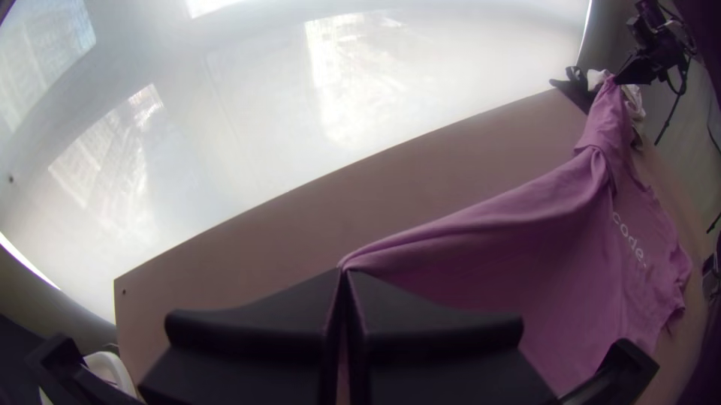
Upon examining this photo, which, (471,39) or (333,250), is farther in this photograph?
(471,39)

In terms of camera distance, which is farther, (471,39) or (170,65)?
(471,39)

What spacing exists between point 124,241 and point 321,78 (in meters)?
0.435

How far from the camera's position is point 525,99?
1.211 ft

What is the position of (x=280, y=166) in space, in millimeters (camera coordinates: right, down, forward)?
(-98, -64, 398)

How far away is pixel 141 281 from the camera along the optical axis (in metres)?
0.228

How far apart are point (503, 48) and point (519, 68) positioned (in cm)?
8.6

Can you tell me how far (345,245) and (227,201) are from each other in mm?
247

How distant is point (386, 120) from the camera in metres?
0.426

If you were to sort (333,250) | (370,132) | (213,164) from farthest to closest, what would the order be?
(370,132), (213,164), (333,250)

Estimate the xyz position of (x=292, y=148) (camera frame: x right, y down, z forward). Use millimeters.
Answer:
(-77, -91, 386)

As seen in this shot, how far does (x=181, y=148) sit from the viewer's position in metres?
0.310

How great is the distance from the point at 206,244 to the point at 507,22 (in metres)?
0.679

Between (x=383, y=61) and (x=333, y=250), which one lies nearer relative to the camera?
(x=333, y=250)

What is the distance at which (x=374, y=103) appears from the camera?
0.397 m

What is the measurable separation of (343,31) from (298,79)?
93 mm

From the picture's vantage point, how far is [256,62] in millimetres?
286

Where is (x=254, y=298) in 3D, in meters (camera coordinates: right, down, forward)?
(-0.079, 0.082, 0.213)

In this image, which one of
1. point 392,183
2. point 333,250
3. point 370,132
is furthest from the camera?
point 370,132

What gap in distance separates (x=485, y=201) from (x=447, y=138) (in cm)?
10.7

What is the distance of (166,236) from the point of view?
0.375 m

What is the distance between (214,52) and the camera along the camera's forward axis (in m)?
0.258

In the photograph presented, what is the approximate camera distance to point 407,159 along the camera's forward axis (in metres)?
0.295
